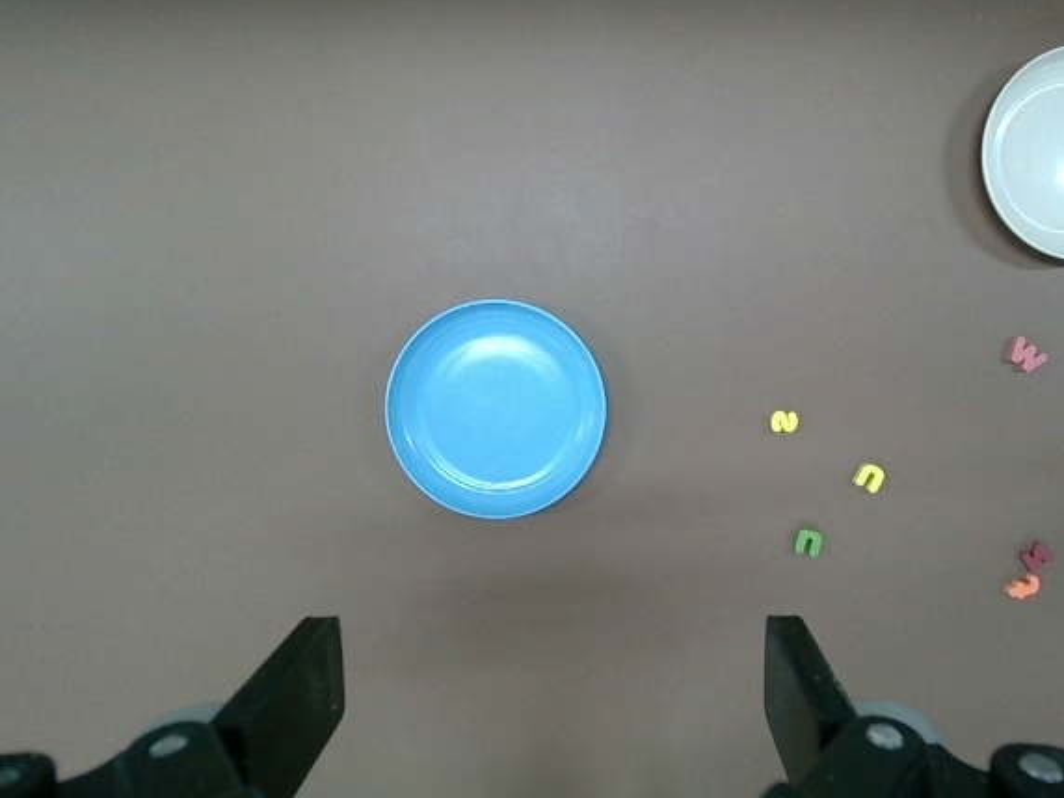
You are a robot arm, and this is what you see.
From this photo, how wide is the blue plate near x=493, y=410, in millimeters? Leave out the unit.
199
